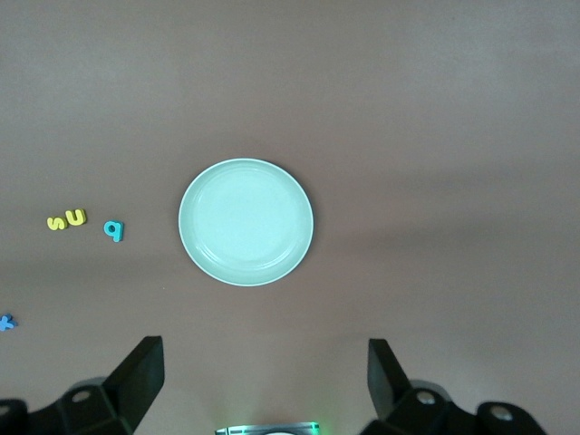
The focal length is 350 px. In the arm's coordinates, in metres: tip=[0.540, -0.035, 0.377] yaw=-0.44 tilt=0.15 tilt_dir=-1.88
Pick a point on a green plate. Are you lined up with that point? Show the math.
Green plate: pixel (246, 221)
Where the gripper would land: (277, 192)
Gap right in the picture ≈ -0.048 m
Gap up in the picture ≈ -0.045 m
Picture right, in the arm's axes = (cos(yaw), sin(yaw)) = (cos(-0.44), sin(-0.44)) = (0.905, -0.426)
Picture up, in the arm's axes = (-sin(yaw), cos(yaw)) = (0.426, 0.905)
Move = gap right × picture right + gap up × picture up = -0.048 × (0.905, -0.426) + (-0.045) × (0.426, 0.905) = (-0.063, -0.020) m
Target = tip + move = (0.540, -0.035) + (-0.063, -0.020) = (0.477, -0.055) m
Distance to move = √((-0.063)² + (-0.020)²) = 0.066 m
Lined up (within 0.02 m)? 0.066 ≥ 0.02, so no
